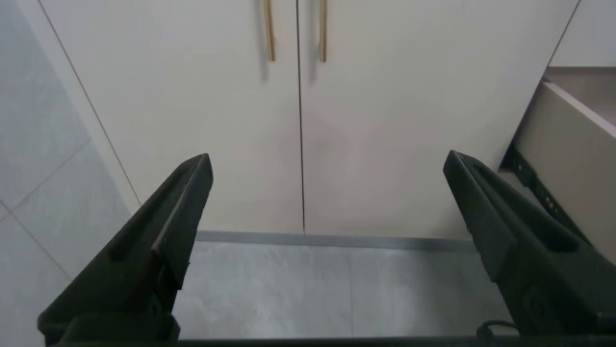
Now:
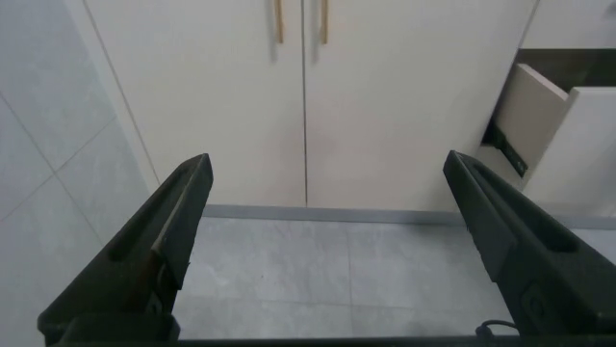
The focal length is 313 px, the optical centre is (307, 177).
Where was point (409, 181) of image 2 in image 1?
[417, 207]
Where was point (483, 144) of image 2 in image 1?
[502, 168]
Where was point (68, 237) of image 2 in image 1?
[29, 284]
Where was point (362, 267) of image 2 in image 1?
[365, 299]
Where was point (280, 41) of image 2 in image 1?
[272, 58]
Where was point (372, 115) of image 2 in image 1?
[377, 138]
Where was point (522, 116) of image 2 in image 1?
[549, 142]
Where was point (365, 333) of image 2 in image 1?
out of view
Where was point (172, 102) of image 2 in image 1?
[152, 124]
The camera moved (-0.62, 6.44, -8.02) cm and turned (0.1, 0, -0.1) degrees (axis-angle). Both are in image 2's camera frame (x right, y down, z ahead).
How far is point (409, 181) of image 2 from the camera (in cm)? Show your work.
Match in image 1: (417, 207)
Lens distortion: small
With the camera's turn undone = (417, 207) rotated by (-0.1, 0, 0.1) degrees = (417, 208)
Parallax in y = 208 - 181 = 27 px
Pixels from centre = 208 - 177 = 31 px
Depth = (focal length × move down - pixels from centre × move ahead) / parallax = (313 × 6.44 - 31 × (-8.02)) / 27 = (2015.72 - (-248.62)) / 27 = 2264.34 / 27 = 83.9 cm
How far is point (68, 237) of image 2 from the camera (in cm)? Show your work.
Match in image 1: (29, 284)
Lens distortion: too large to triangulate
Estimated depth ≈ 60.2 cm
